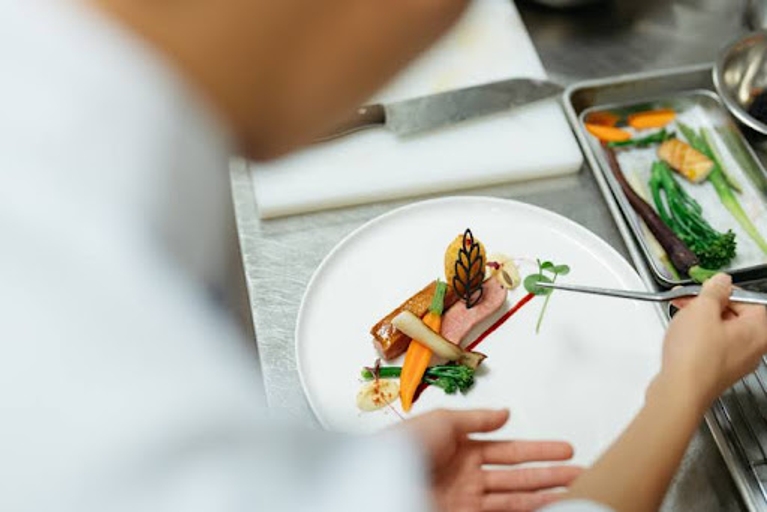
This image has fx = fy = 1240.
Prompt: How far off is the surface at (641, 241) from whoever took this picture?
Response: 1054 mm

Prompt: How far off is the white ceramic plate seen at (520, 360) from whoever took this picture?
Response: 994 mm

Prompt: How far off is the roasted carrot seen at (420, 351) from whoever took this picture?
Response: 985 mm

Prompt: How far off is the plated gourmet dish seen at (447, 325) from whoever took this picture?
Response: 1003 mm

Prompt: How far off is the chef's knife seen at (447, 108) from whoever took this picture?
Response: 1142 mm

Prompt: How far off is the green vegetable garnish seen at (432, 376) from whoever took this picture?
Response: 982 mm

